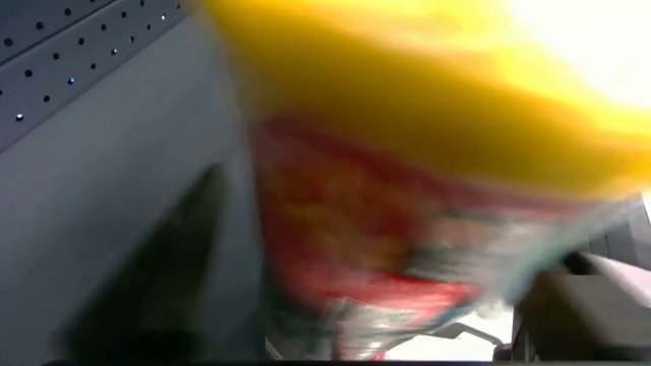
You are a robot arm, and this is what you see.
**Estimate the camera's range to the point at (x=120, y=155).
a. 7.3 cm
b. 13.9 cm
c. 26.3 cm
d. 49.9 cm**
c

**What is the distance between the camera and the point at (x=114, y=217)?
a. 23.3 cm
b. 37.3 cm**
a

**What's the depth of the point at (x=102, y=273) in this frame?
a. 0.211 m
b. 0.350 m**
a

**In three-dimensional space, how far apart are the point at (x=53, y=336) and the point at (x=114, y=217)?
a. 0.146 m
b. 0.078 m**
b

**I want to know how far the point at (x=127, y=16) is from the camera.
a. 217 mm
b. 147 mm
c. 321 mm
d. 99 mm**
c

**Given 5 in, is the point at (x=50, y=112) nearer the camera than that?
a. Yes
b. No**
b

